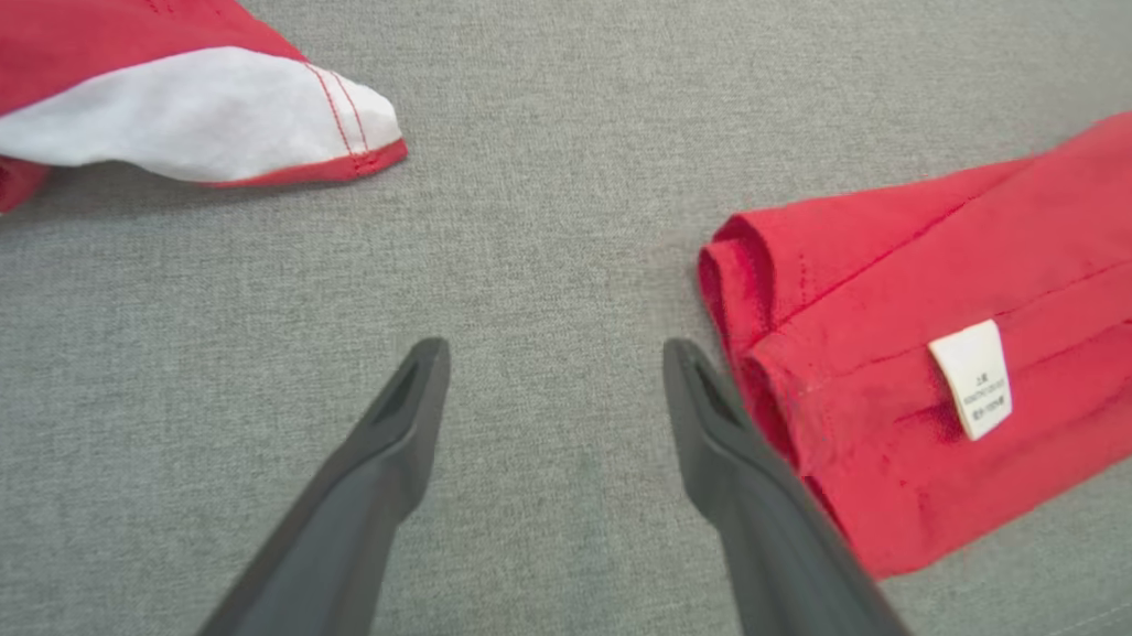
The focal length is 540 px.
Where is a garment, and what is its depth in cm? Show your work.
Position in the image: (1076, 243)
Edges: (967, 170), (1055, 494)
Apparent size = √((1055 - 967)² + (494 - 170)²) = 336 px
Physical size ≈ 12.0 cm
Distance = focal length × physical size / apparent size = 540 × 12.0 / 336 = 19.3 cm
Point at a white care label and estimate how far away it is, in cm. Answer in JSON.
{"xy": [968, 353], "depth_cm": 16.2}
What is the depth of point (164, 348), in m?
0.151
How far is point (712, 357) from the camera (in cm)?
17.4
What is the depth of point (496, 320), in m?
0.168
